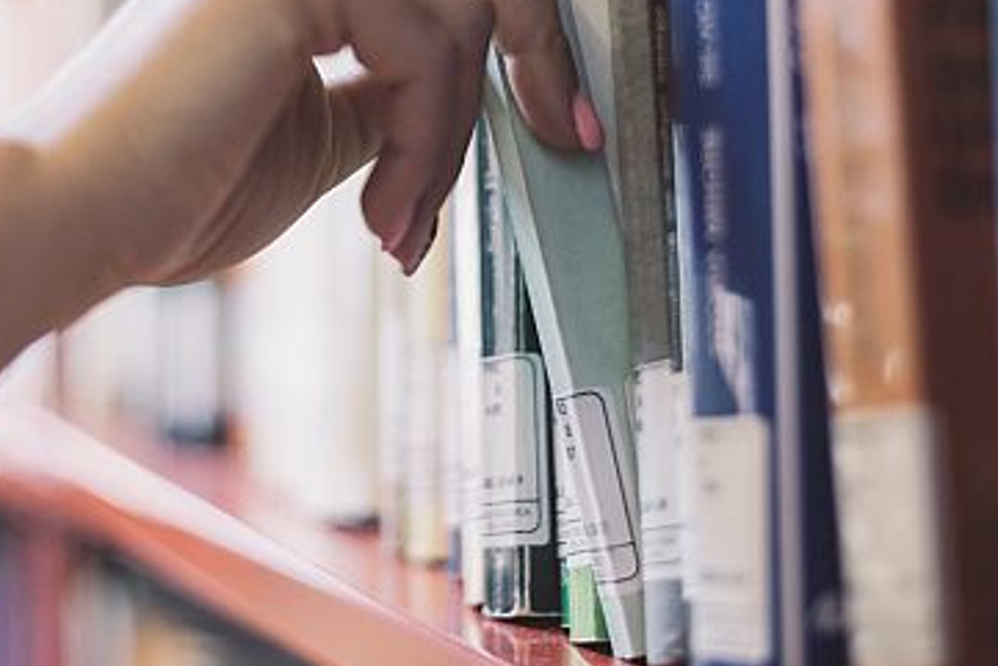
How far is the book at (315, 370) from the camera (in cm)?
100.4
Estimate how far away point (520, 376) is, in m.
0.702
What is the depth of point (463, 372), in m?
0.732
